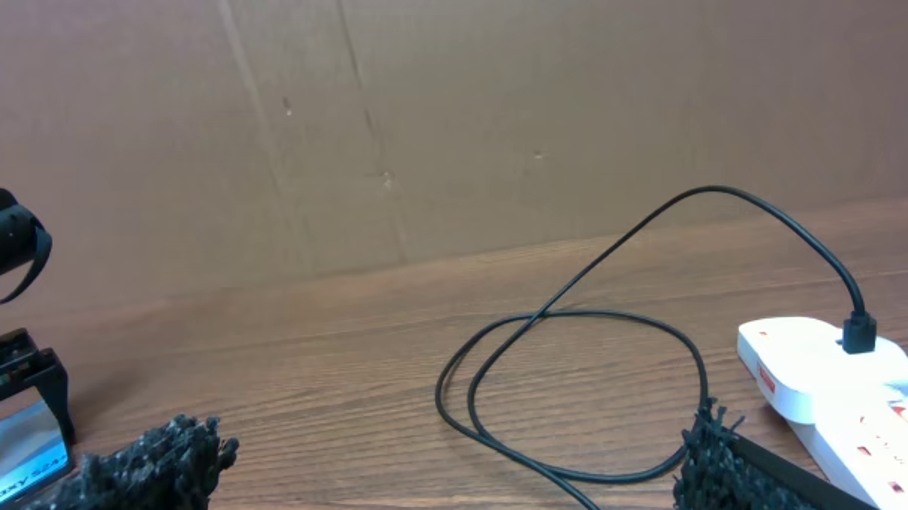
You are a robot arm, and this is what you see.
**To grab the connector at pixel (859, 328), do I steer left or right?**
right

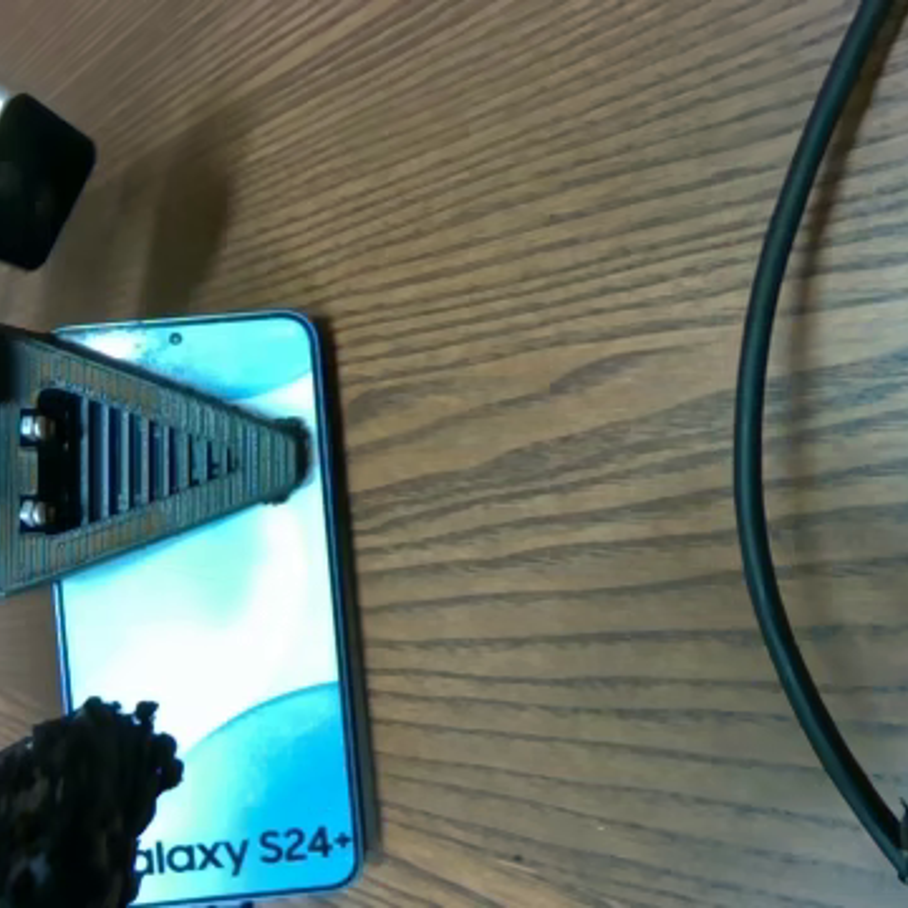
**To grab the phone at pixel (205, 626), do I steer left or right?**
left

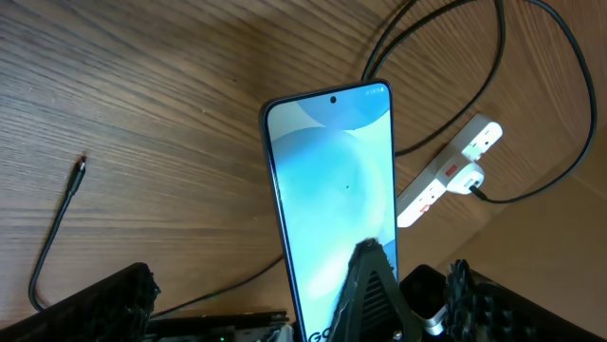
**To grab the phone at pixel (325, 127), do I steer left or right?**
right

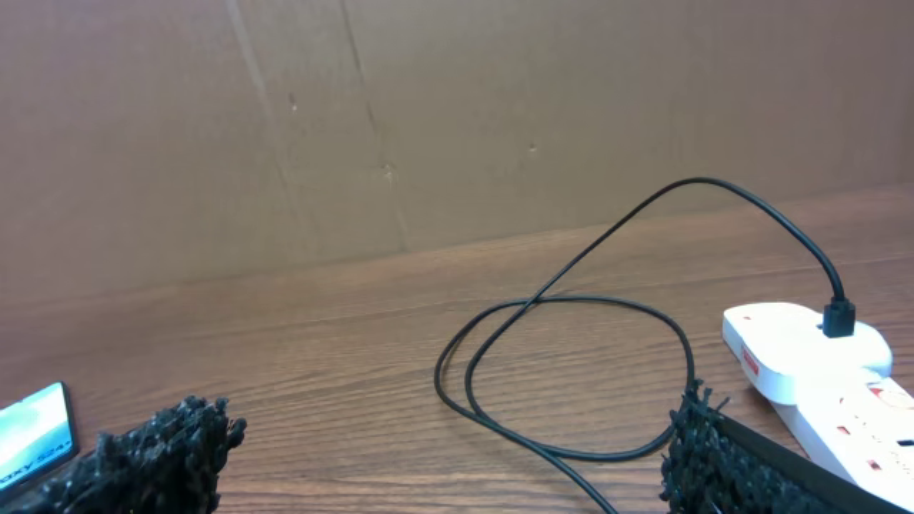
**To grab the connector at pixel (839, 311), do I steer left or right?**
right

